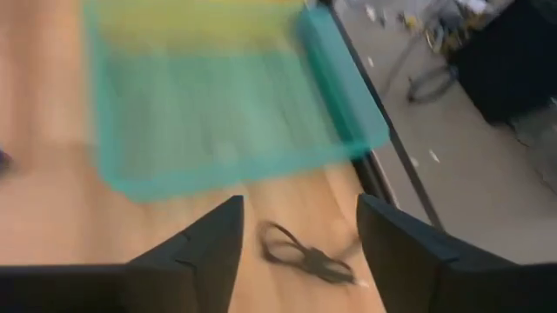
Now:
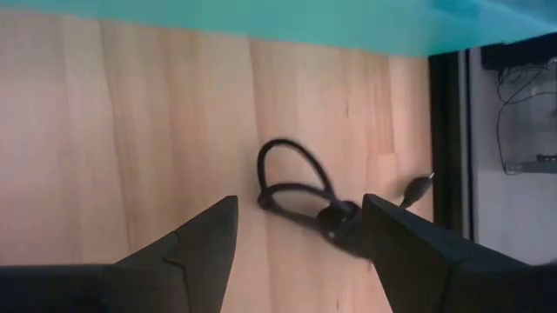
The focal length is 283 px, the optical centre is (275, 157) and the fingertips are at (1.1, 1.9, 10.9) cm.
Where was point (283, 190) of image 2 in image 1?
[273, 247]
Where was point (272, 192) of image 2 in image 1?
[269, 250]
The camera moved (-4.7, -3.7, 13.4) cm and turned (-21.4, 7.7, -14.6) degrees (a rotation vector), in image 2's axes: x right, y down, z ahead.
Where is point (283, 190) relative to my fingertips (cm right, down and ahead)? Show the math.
Same point in image 1: (273, 247)
Lens distortion: small
With the camera's turn undone = (273, 247) rotated by (21.4, -7.7, 14.6) degrees = (227, 132)
Shift in y = 132 - 190 = -58 px
Pixels from centre = 132 - 157 = -25 px
Depth = (focal length · move down - pixels from centre · move ahead) / shift = (283 · (-3.7) - (-25) · 13.4) / (-58) = (-1047.1 - (-335)) / (-58) = -712.1 / (-58) = 12.3 cm
Right of the camera = (x - centre x) · depth / focal length = (283 - 275) · 12.3 / 283 = 0.3 cm
Down from the camera = (y - centre y) · depth / focal length = (190 - 157) · 12.3 / 283 = 1.4 cm
Offset = (right, down, depth) - fingertips = (0.3, 1.4, 12.3) - (1.1, 1.9, 10.9) = (-0.8, -0.5, 1.4) cm
Would the fingertips close on that exact spot? maybe
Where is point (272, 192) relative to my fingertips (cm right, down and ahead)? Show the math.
Same point in image 1: (269, 250)
Lens distortion: small
With the camera's turn undone = (269, 250) rotated by (21.4, -7.7, 14.6) degrees = (222, 134)
Shift in y = 134 - 192 = -58 px
Pixels from centre = 134 - 157 = -23 px
Depth = (focal length · move down - pixels from centre · move ahead) / shift = (283 · (-3.7) - (-23) · 13.4) / (-58) = (-1047.1 - (-308.2)) / (-58) = -738.9 / (-58) = 12.7 cm
Right of the camera = (x - centre x) · depth / focal length = (272 - 275) · 12.7 / 283 = -0.1 cm
Down from the camera = (y - centre y) · depth / focal length = (192 - 157) · 12.7 / 283 = 1.6 cm
Offset = (right, down, depth) - fingertips = (-0.1, 1.6, 12.7) - (1.1, 1.9, 10.9) = (-1.2, -0.3, 1.8) cm
Would the fingertips close on that exact spot? no
